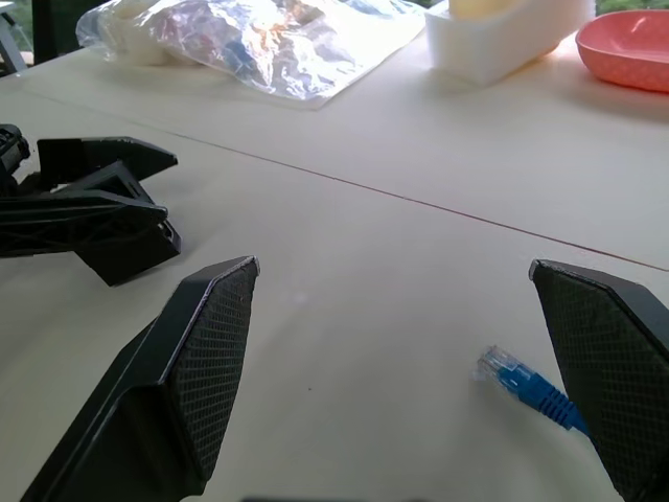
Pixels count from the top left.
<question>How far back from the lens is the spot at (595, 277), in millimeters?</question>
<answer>79 mm.</answer>
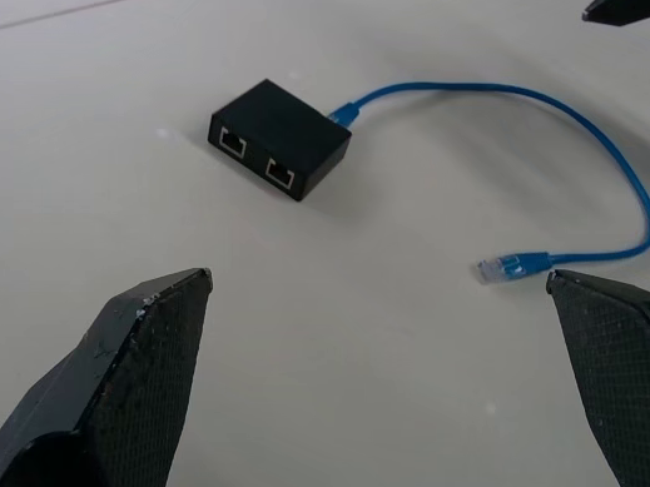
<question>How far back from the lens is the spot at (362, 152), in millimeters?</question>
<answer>259 mm.</answer>
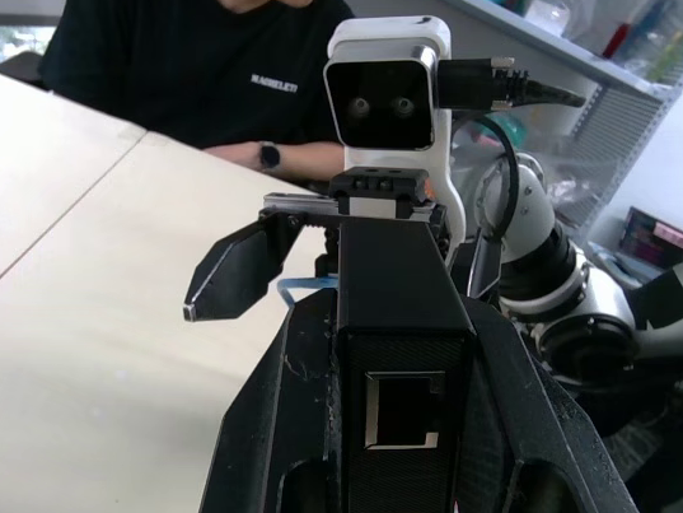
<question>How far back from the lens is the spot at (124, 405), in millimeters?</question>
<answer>302 mm.</answer>
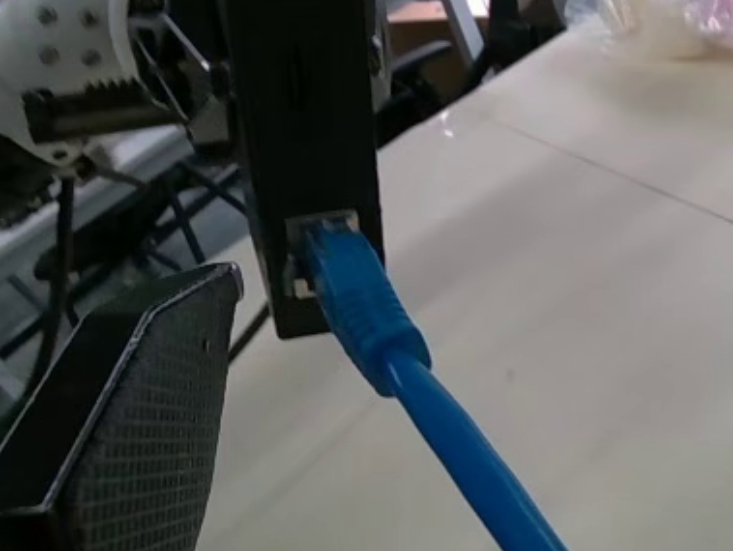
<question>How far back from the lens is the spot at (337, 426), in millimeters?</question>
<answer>379 mm.</answer>
